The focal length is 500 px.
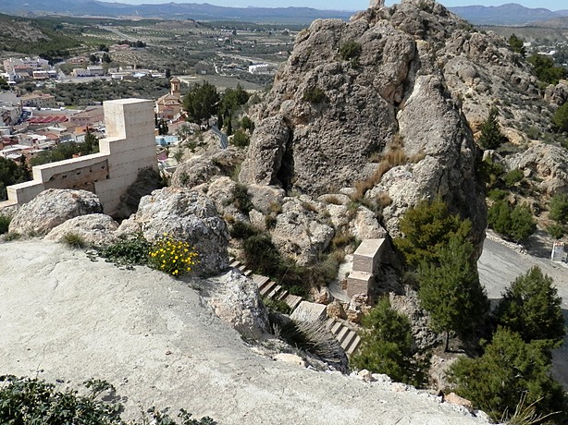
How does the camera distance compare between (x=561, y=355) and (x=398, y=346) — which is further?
(x=561, y=355)

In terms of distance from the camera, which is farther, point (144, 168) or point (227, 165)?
point (227, 165)

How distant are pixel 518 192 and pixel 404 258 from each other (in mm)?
20418

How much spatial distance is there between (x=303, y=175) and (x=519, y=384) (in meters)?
9.30

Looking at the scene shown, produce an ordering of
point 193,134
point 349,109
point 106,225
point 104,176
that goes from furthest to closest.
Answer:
point 193,134
point 349,109
point 104,176
point 106,225

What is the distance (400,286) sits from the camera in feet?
46.6

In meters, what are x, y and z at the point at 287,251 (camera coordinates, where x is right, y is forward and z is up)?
(0.10, 13.80, -1.08)

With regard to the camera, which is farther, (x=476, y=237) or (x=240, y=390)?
(x=476, y=237)

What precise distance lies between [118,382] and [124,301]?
177 centimetres

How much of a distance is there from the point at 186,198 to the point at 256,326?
10.6ft

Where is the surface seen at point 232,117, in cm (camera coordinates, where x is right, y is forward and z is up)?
(-397, 3860, 739)

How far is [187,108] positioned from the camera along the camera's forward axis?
4564 cm

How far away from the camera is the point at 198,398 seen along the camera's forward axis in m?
5.92

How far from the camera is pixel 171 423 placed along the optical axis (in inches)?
215

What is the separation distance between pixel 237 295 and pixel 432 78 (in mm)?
12302

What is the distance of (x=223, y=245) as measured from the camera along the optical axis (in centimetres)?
985

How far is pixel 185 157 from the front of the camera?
31283mm

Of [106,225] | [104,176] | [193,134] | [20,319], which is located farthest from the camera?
[193,134]

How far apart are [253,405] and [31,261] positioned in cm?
540

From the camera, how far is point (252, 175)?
54.6 feet

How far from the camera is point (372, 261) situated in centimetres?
1321

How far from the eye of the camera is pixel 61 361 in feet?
21.7

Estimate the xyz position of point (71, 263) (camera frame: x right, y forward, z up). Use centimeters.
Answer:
(-368, 886, -88)
